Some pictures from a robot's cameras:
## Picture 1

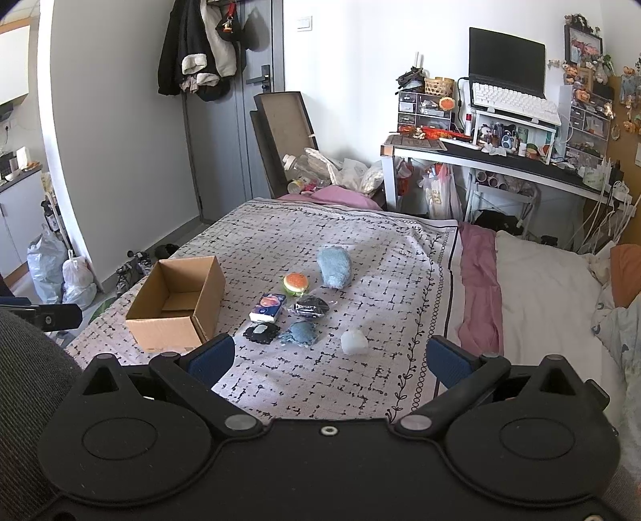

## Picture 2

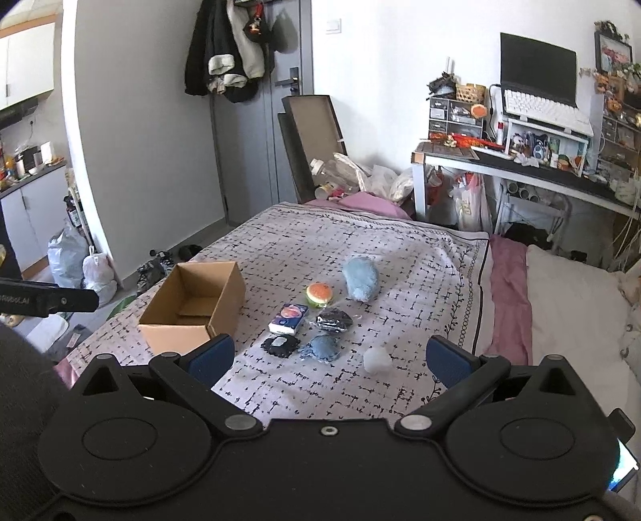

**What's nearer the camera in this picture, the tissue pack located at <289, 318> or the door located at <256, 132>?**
the tissue pack

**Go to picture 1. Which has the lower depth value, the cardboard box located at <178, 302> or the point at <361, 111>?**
the cardboard box located at <178, 302>

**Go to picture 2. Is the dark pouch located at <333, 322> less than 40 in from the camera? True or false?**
true

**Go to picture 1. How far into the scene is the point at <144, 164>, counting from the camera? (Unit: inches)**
58.0 in

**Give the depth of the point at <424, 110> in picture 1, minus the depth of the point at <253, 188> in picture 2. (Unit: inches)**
-31.4 in

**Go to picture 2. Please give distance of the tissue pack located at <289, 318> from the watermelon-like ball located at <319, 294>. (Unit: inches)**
3.3 in

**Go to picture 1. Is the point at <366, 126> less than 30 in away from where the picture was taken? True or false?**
false

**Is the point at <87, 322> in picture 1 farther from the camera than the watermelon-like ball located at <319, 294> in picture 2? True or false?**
true

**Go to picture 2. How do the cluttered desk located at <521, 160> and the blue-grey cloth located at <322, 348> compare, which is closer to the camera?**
the blue-grey cloth

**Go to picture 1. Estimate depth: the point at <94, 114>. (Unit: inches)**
40.7 in

